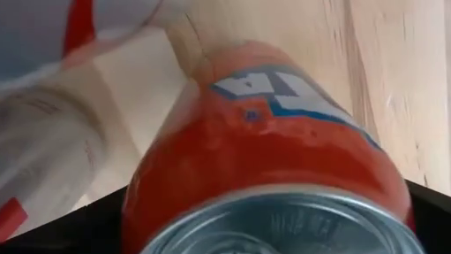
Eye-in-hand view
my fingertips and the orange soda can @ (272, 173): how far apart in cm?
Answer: 5.3 cm
